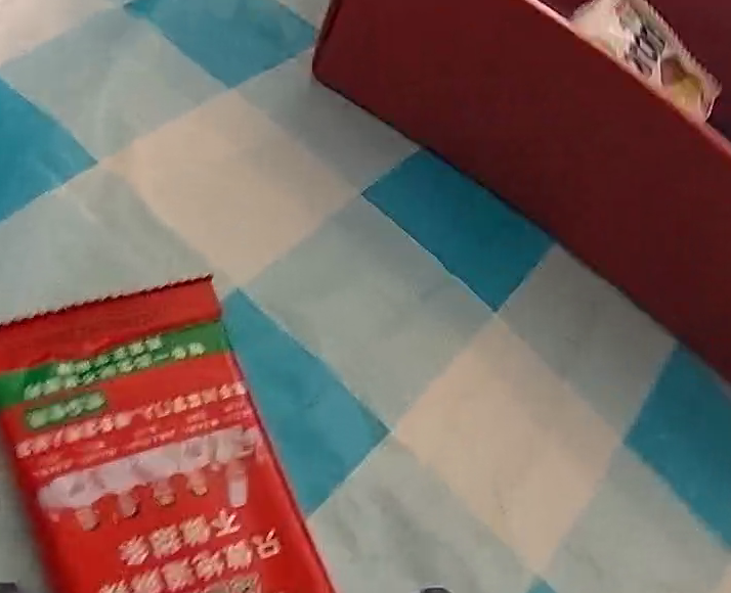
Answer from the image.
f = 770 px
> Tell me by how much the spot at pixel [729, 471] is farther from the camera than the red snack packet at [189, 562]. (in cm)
9.2 centimeters.
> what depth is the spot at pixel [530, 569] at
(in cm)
18.8 centimeters.
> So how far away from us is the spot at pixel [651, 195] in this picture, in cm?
22.8 centimeters.
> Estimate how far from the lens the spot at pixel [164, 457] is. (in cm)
15.4 centimeters.
